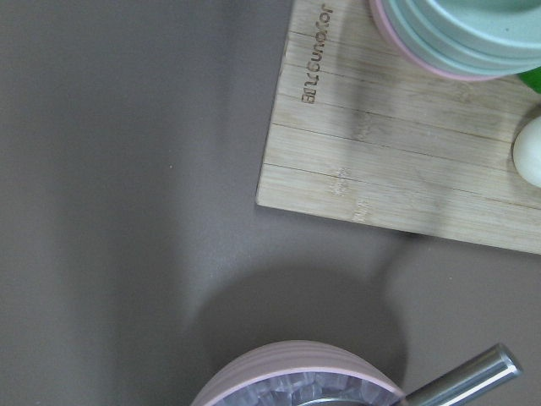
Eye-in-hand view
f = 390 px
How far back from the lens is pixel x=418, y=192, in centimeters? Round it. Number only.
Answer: 31
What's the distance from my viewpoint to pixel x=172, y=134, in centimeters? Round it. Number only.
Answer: 31
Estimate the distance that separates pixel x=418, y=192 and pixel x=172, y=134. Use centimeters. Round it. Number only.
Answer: 20
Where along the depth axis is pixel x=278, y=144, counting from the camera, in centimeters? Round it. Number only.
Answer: 30
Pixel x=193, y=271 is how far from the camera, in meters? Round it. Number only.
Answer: 0.33
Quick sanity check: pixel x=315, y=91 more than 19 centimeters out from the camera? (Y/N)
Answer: Y
